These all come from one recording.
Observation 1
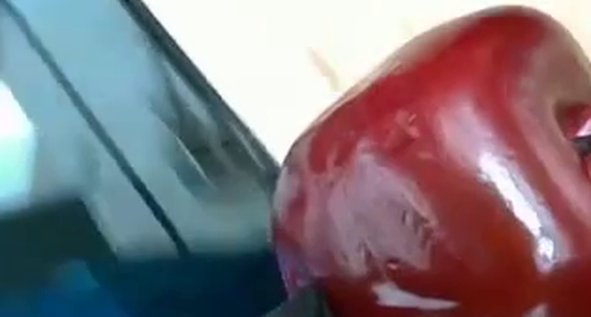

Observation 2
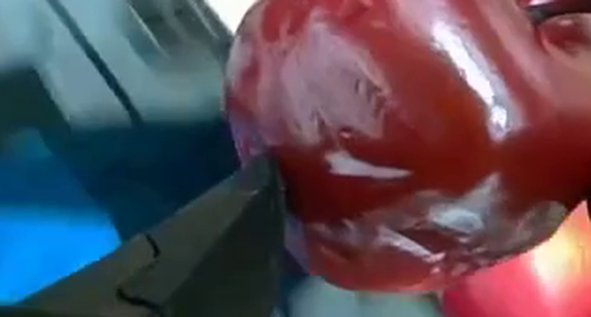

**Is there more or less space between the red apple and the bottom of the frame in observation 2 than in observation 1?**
More

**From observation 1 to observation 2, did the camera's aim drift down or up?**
Down

